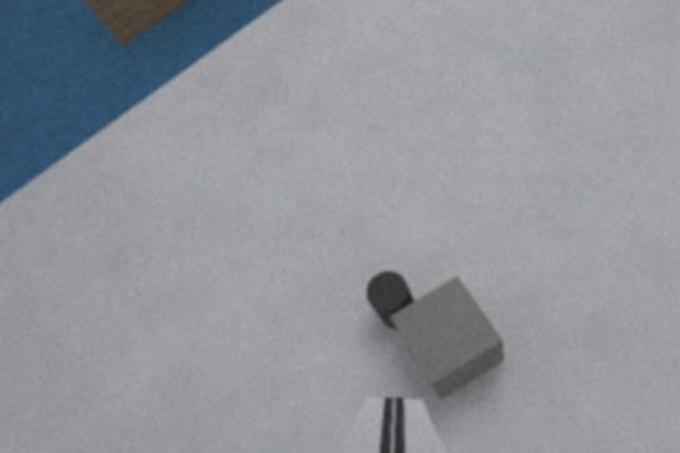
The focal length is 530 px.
Query: how much further does the gripper need to advance to be level with the block at pixel x=449, y=337
Answer in cm. Just the number.
Result: 16.8
Query: Fingers closer to pixel x=261, y=299 or the cylinder at pixel x=388, y=296?
Result: cylinder at pixel x=388, y=296
Query: how much sideways and how much vertical for the gripper to target pixel x=133, y=183
Answer in cm. Just the number. Use signs: + is right and up.
Result: -23.2, 7.9
Query: Would moving the gripper 19 centimeters in its pointing direction leave it still before pixel x=133, y=183? (yes/no)
Result: yes
Query: Side offset from my fingertips to the block at pixel x=449, y=337, in cm? Just the number. Use signs: + is right.
Result: 2.9
